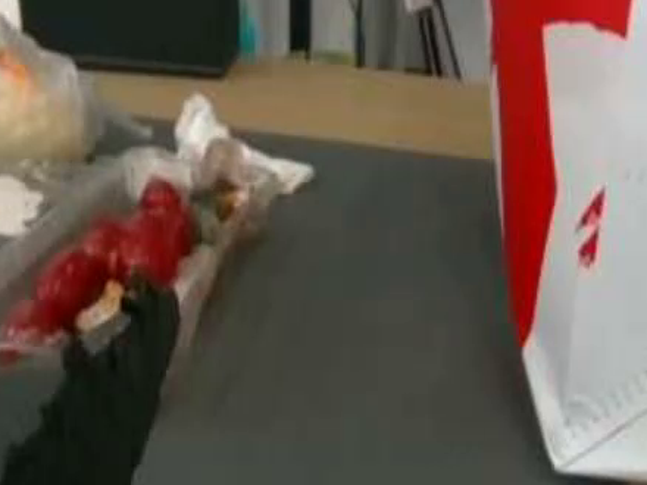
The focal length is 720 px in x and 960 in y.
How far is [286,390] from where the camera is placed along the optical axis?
12.95 inches

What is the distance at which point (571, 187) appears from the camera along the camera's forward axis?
10.38 inches

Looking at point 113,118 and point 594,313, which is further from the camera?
point 113,118

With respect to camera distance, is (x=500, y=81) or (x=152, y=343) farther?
(x=500, y=81)

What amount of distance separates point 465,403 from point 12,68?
1.184 ft

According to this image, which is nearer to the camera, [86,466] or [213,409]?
[86,466]

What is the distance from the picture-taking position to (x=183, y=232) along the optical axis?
1.304 feet

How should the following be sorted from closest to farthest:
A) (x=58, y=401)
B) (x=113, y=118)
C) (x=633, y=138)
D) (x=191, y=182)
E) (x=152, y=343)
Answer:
(x=58, y=401) → (x=152, y=343) → (x=633, y=138) → (x=191, y=182) → (x=113, y=118)

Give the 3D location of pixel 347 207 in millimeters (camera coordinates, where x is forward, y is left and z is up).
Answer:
(497, -18, 17)

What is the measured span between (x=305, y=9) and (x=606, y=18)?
137.2 centimetres

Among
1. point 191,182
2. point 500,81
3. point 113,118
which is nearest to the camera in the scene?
point 500,81

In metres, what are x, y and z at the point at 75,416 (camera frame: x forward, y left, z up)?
(0.094, 0.031, -0.017)

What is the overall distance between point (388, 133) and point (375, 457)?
372 millimetres

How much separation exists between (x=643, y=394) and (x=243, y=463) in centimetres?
15.9

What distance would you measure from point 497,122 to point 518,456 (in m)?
0.119

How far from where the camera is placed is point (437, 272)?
0.428 metres

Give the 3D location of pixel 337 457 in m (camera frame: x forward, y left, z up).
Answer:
(0.294, -0.006, -0.067)

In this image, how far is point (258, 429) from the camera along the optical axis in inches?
12.03

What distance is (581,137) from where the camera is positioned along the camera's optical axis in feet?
0.848

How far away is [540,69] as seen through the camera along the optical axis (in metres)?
0.277

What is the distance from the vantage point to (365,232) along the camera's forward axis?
46.7 centimetres

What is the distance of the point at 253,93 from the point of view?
0.733 metres

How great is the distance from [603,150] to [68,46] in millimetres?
648
